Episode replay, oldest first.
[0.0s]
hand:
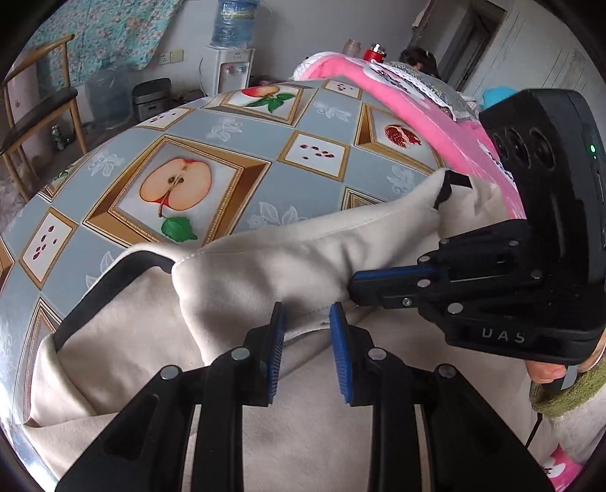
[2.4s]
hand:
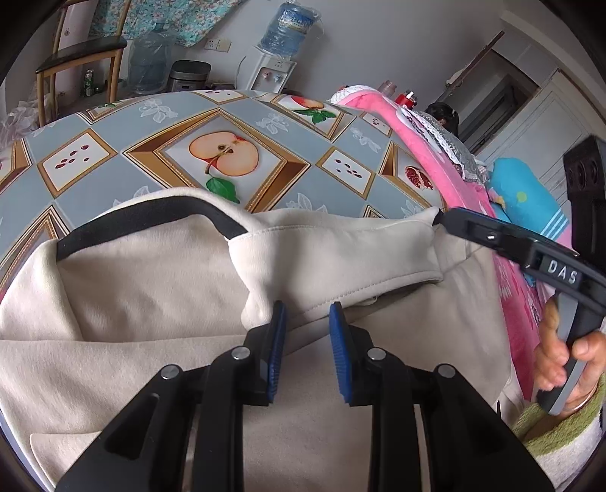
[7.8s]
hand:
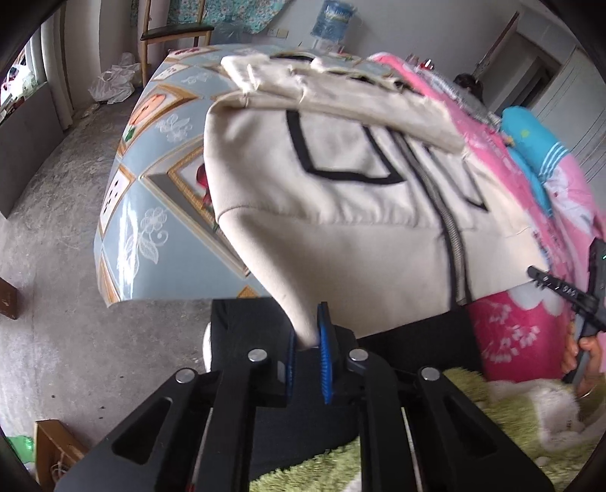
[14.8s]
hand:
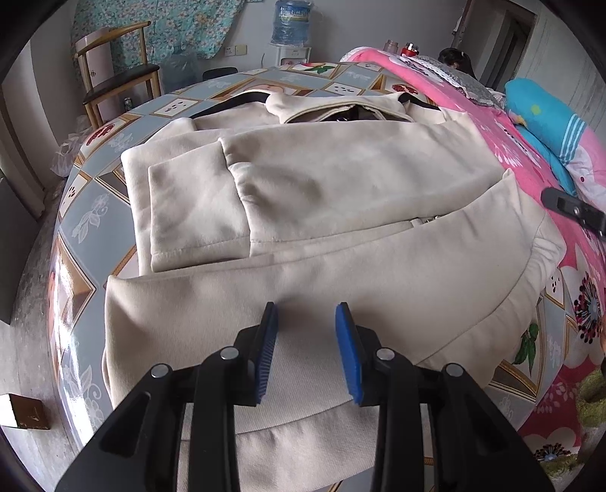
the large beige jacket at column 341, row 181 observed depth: 19.5 cm.
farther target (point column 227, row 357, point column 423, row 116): Point column 423, row 116.
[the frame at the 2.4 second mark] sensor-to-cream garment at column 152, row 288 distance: 10.0 cm.
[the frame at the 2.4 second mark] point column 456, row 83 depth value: 142.2 cm.
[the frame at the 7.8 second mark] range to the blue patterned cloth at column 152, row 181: 16.4 cm.
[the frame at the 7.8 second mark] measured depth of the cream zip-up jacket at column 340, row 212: 18.6 cm.
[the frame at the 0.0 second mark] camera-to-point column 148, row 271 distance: 12.1 cm.
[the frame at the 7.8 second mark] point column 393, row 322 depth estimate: 18.4 cm.
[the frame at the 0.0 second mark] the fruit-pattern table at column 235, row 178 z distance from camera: 19.4 cm.
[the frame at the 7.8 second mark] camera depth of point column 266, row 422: 15.3 cm.
